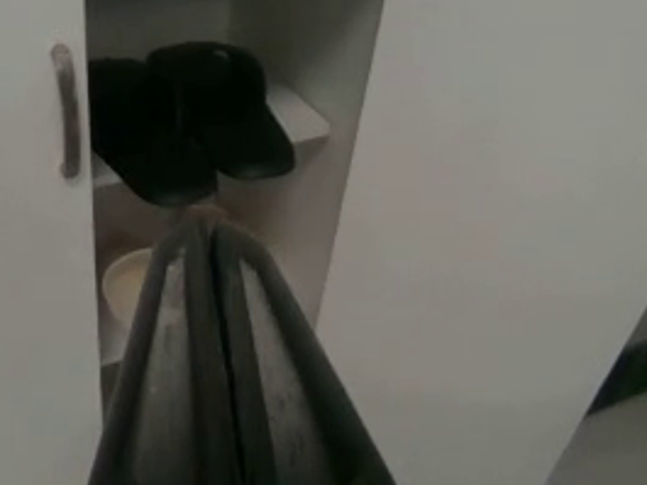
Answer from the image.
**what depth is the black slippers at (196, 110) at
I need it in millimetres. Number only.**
684

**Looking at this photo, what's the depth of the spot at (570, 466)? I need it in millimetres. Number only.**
1214

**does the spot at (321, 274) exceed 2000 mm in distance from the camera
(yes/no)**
No.

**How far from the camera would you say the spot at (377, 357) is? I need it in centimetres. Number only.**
79.9

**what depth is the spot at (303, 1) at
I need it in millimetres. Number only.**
721

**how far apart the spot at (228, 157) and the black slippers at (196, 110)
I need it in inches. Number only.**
2.7

